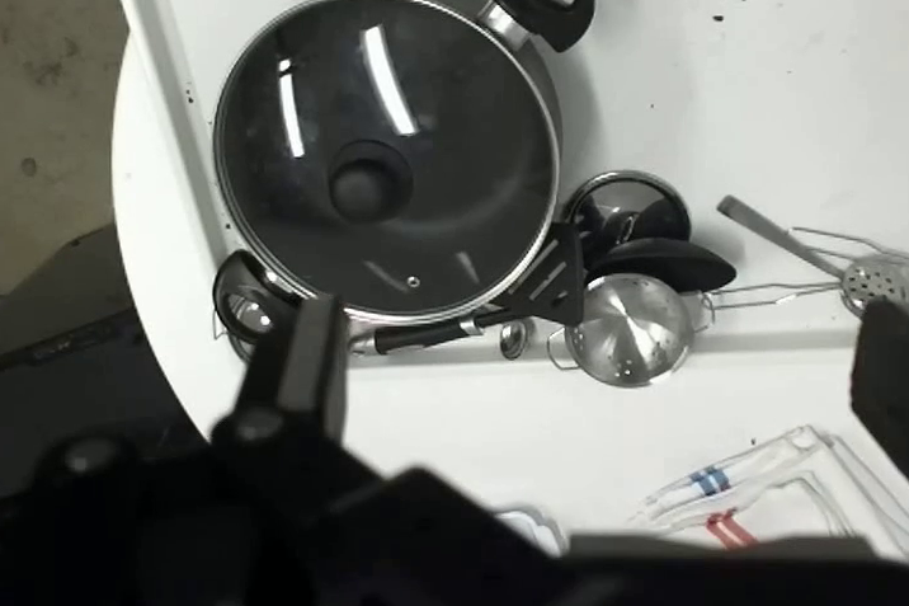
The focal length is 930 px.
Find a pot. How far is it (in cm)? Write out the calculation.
Location: (389, 113)
Edge pixels: (225, 84), (559, 149)
Size in pixels = sqrt((559 - 225)^2 + (149 - 84)^2) = 340 px
Actual size ≈ 23.8 cm
Distance from the camera = focal length * actual size / size in pixels = 930 * 23.8 / 340 = 65.1 cm
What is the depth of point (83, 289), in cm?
137.5
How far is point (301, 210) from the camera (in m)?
0.71
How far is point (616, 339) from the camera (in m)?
0.74
